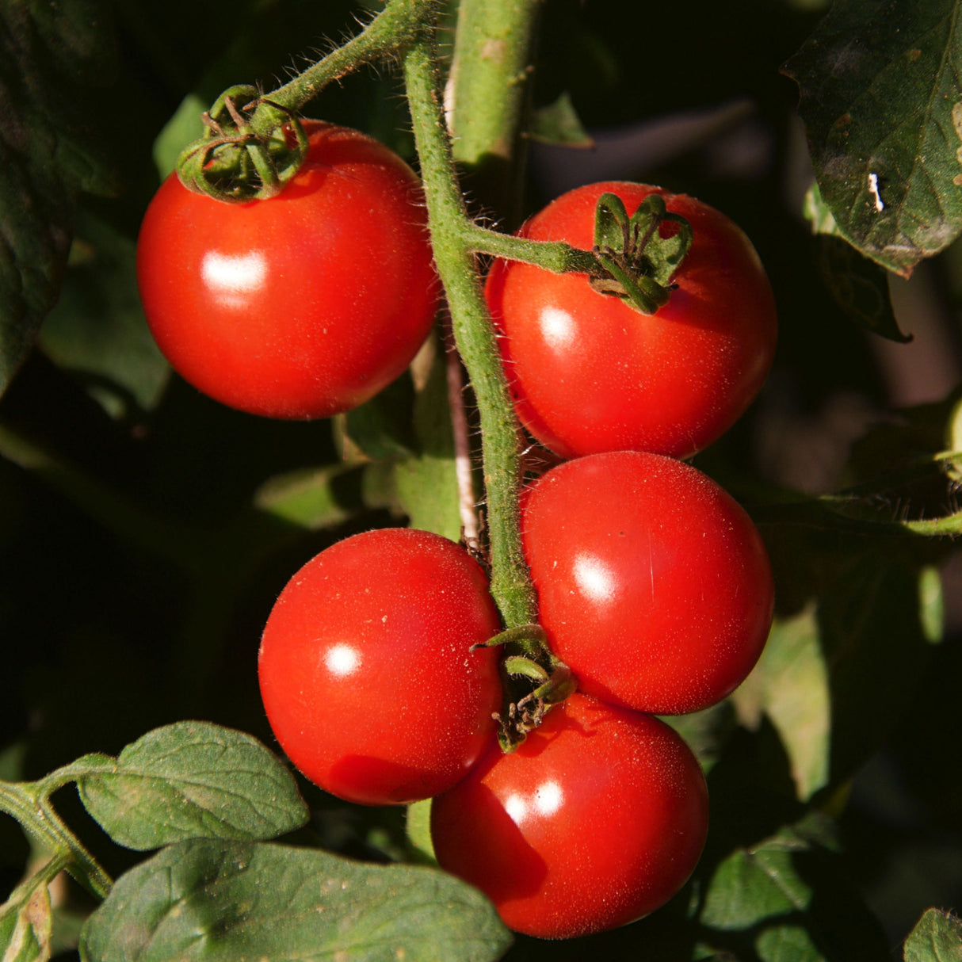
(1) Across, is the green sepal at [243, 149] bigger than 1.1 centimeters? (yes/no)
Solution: Yes
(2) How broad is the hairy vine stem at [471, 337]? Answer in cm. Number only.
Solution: 0.6
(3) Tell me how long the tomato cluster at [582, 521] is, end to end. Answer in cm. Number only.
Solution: 14.3
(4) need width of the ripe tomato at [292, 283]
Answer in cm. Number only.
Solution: 5.2
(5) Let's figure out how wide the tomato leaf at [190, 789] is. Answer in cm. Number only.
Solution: 1.9
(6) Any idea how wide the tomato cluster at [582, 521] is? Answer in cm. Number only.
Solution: 9.4
